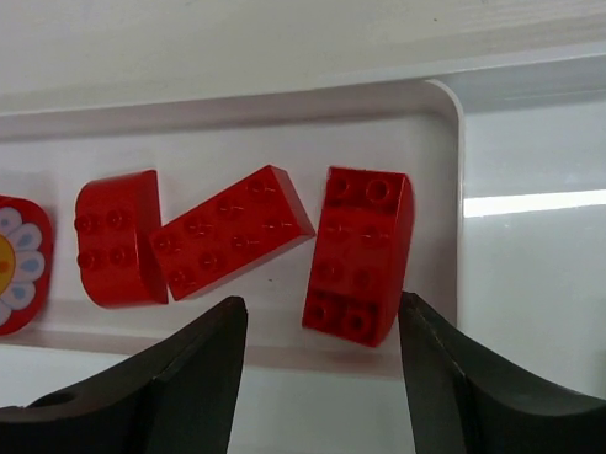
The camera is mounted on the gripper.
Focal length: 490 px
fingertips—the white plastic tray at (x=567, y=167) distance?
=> Close to 10.9 centimetres.
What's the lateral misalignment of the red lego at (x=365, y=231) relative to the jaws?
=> Maybe 1.5 centimetres right.
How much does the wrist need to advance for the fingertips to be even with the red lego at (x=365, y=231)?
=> It's 3.7 centimetres.
